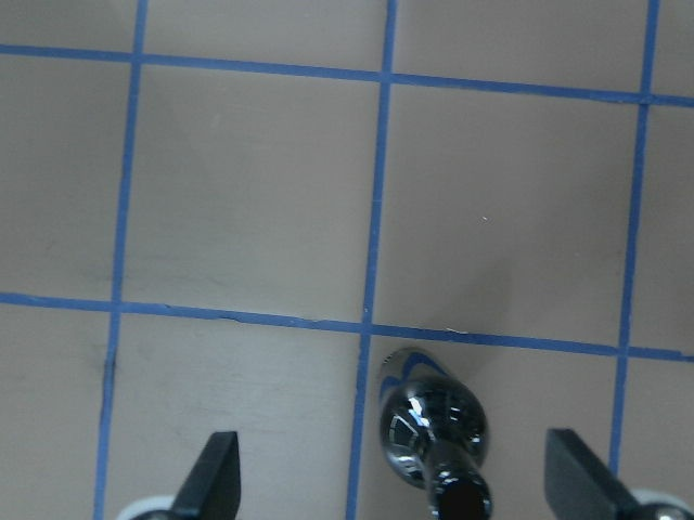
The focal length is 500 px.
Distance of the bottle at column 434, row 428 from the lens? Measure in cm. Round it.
Around 31 centimeters.

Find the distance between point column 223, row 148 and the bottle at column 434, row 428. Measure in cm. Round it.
That's roughly 32 centimeters.

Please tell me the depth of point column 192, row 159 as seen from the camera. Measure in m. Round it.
Estimated at 0.48 meters.

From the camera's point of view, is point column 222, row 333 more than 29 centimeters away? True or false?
true

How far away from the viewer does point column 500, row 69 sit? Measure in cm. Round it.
I'd estimate 48 centimeters.

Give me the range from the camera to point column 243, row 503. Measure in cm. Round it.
Point column 243, row 503 sits about 48 centimeters away.

